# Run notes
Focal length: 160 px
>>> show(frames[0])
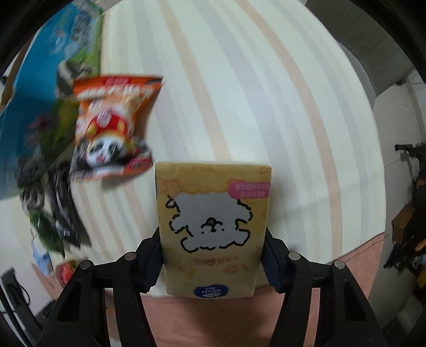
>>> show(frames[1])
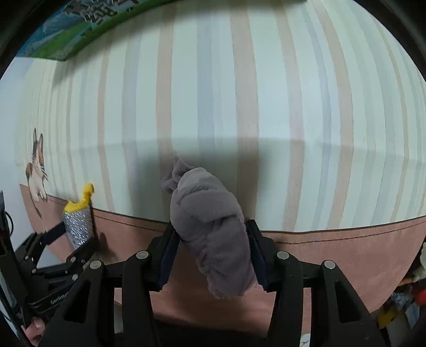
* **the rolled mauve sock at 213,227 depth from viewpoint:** 8.9 centimeters.
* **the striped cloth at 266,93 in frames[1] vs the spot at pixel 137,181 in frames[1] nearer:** The striped cloth at 266,93 in frames[1].
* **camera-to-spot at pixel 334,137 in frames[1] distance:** 10.3 centimeters.
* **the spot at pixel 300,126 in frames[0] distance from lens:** 11.8 centimeters.
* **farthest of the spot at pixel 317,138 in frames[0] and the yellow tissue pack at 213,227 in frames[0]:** The spot at pixel 317,138 in frames[0].
